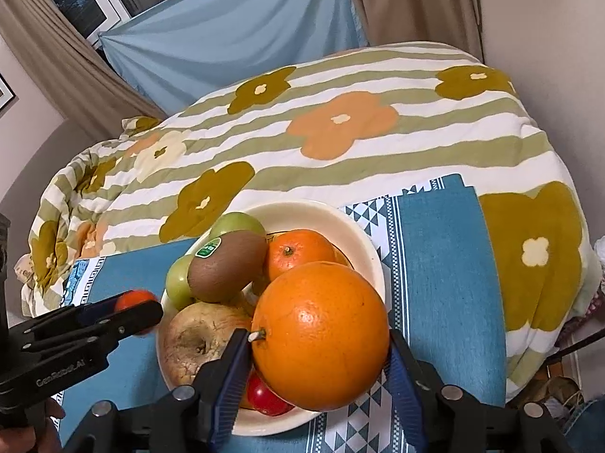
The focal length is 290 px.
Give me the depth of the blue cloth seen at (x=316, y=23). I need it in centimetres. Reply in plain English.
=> Close to 101.5 cm.
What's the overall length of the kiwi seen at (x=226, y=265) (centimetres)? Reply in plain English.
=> Around 6.3 cm long.
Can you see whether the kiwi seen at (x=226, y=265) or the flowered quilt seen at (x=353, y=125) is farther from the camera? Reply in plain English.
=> The flowered quilt.
